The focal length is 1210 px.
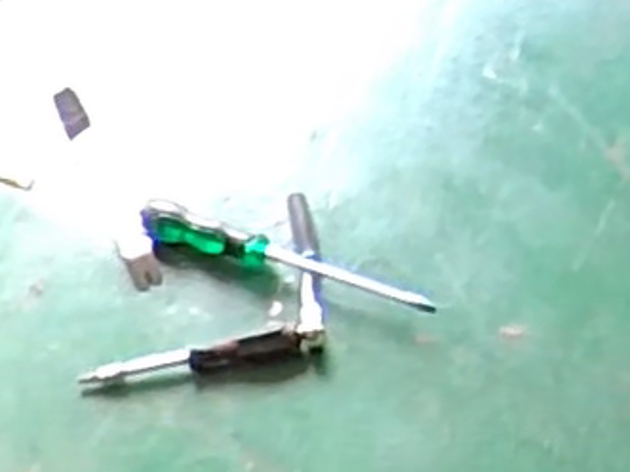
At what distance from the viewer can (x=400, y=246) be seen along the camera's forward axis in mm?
1026

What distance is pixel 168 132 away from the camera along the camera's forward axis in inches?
42.96

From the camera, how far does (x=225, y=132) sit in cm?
109.2

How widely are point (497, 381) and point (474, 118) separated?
26.1 cm

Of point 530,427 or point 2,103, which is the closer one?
point 530,427

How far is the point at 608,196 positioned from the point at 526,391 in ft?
0.637

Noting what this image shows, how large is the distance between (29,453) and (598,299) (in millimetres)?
461

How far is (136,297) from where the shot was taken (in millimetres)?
1006

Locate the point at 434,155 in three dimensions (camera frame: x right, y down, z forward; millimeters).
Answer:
(107, -72, 1068)

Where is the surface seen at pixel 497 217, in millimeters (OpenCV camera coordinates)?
(157, -15, 1031)

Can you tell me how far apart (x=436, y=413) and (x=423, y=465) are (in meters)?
0.044

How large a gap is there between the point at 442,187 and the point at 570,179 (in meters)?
0.110

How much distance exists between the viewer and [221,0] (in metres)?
1.212

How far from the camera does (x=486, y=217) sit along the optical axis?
103.2 centimetres

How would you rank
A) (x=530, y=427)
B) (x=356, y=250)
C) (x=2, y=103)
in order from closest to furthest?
1. (x=530, y=427)
2. (x=356, y=250)
3. (x=2, y=103)

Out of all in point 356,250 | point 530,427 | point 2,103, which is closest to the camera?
point 530,427

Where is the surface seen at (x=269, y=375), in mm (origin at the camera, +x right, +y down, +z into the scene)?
(-36, 110, 957)

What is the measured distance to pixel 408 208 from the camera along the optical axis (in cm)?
104.4

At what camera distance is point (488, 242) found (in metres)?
1.018

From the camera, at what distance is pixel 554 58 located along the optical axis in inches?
43.82

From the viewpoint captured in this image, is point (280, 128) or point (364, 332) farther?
point (280, 128)

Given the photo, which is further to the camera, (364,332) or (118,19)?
(118,19)

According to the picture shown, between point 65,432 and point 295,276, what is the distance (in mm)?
217
